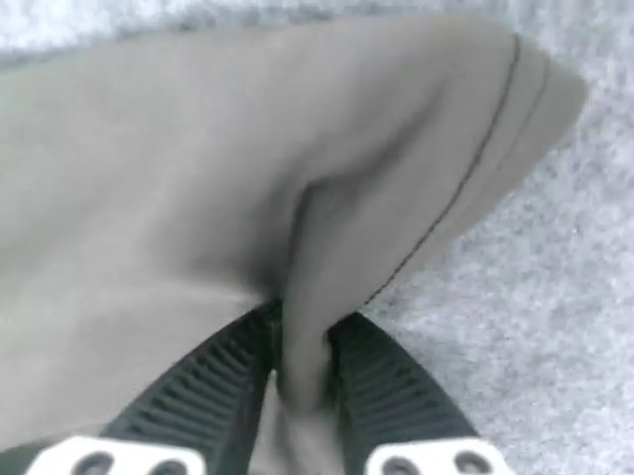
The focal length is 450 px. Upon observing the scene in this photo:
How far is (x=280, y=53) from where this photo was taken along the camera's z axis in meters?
0.095

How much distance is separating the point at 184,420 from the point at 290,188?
0.179ft

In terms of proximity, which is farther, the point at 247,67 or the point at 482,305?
the point at 482,305

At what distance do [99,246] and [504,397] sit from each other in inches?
4.70

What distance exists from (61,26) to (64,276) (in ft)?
0.196

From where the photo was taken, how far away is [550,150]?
0.103 meters

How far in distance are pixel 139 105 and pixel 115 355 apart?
6.8cm

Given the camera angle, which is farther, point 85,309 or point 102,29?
point 85,309

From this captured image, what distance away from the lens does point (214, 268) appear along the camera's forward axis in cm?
11.6

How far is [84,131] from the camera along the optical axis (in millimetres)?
101

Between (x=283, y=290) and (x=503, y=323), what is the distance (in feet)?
0.199

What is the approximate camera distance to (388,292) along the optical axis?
0.115 meters

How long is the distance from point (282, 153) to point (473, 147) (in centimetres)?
4.3

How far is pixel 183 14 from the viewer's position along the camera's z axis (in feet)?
0.315

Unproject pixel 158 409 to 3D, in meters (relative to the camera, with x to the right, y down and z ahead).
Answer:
(-0.032, 0.033, 0.086)

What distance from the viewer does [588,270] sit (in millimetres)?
117

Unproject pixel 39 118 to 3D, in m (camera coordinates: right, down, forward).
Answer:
(-0.064, -0.027, 0.100)

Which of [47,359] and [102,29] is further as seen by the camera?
[47,359]

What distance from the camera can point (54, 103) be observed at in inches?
3.90

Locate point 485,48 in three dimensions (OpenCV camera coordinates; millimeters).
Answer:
(33, -39, 93)

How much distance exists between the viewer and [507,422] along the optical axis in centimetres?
13.5
